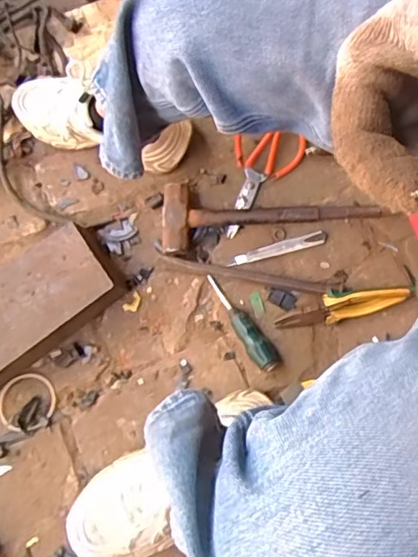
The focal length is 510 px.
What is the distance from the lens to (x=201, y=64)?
377mm

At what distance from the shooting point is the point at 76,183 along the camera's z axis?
816 millimetres

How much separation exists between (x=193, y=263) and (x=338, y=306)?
21.7 cm

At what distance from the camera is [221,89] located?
0.398 meters

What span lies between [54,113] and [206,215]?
247 mm

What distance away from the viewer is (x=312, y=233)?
0.754 m

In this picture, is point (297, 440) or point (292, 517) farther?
point (297, 440)

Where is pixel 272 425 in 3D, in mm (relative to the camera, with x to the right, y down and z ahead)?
(42, 83, 327)

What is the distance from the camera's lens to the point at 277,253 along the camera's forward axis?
0.757 meters

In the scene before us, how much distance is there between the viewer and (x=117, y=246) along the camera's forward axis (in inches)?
31.51

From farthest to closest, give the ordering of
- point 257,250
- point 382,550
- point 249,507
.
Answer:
point 257,250 > point 249,507 > point 382,550

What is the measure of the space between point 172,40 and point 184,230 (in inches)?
15.69

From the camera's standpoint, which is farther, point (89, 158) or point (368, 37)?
point (89, 158)

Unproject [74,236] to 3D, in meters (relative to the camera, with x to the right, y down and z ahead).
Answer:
(-0.168, -0.067, 0.756)

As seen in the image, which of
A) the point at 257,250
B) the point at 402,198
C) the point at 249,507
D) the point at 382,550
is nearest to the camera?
the point at 402,198

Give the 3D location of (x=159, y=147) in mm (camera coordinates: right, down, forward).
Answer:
(-65, -195, 757)

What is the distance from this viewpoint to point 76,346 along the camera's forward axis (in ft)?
2.606

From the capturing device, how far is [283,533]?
0.278 meters

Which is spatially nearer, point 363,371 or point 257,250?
point 363,371

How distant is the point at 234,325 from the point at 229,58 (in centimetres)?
44.2

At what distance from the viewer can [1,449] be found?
794 millimetres

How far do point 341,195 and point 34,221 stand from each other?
1.476 feet

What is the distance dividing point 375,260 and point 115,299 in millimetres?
373
